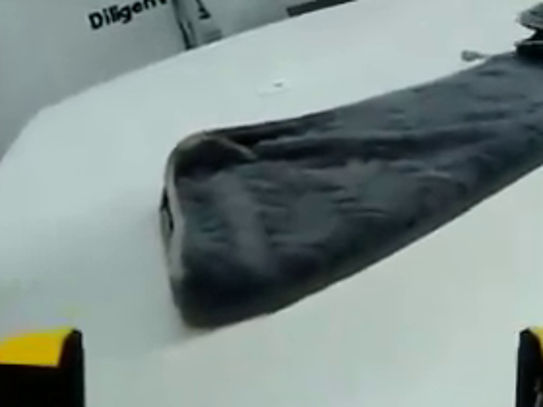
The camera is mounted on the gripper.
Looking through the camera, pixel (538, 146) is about 0.245 metres away.
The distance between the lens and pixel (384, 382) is 0.160 metres.
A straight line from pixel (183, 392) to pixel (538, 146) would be 0.276 metres long.
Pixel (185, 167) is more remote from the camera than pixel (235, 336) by 0.112 metres.
